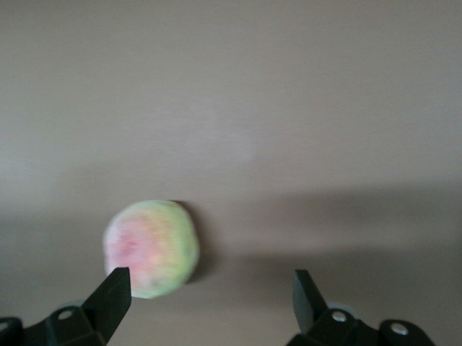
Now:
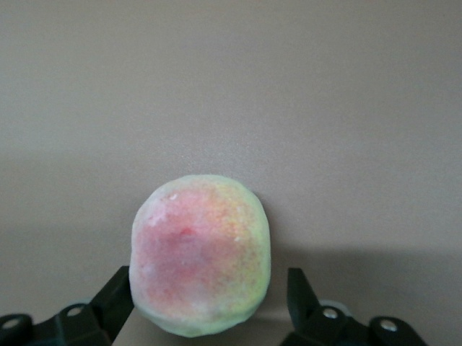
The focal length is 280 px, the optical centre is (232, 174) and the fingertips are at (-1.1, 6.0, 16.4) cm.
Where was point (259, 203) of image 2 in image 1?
[182, 214]
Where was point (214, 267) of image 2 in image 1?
[149, 261]
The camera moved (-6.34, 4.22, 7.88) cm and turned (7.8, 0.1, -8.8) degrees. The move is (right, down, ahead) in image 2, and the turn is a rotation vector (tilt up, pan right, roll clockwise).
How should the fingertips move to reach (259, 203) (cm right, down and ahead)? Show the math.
Match in image 1: (182, 214)
Lens distortion: small
Corrected for the turn = (182, 214) rotated by (-7.8, -0.1, 8.8) degrees = (171, 245)
Disparity in x = 171 - 259 = -88 px
Pixels from centre = 171 - 232 = -61 px
Depth = (focal length * move right - pixels from centre * move ahead) / disparity = (280 * (-6.34) - (-61) * 7.88) / (-88) = (-1775.2 - (-480.68)) / (-88) = -1294.52 / (-88) = 14.7 cm
Right of the camera = (x - centre x) * depth / focal length = (259 - 232) * 14.7 / 280 = 1.4 cm
Down from the camera = (y - centre y) * depth / focal length = (203 - 174) * 14.7 / 280 = 1.5 cm
Offset = (right, down, depth) - fingertips = (1.4, 1.5, 14.7) - (-1.1, 6.0, 16.4) = (2.5, -4.5, -1.7) cm
Between the fingers? no
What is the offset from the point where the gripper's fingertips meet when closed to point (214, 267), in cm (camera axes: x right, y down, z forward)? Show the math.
Match in image 1: (149, 261)
Lens distortion: small
Corrected for the turn = (149, 261) rotated by (-7.8, -0.1, 8.8) degrees = (128, 290)
Disparity in x = 128 - 214 = -86 px
Pixels from centre = 128 - 232 = -104 px
Depth = (focal length * move right - pixels from centre * move ahead) / disparity = (280 * (-6.34) - (-104) * 7.88) / (-86) = (-1775.2 - (-819.52)) / (-86) = -955.68 / (-86) = 11.1 cm
Right of the camera = (x - centre x) * depth / focal length = (214 - 232) * 11.1 / 280 = -0.7 cm
Down from the camera = (y - centre y) * depth / focal length = (267 - 174) * 11.1 / 280 = 3.7 cm
Offset = (right, down, depth) - fingertips = (-0.7, 3.7, 11.1) - (-1.1, 6.0, 16.4) = (0.4, -2.3, -5.3) cm
Between the fingers? no
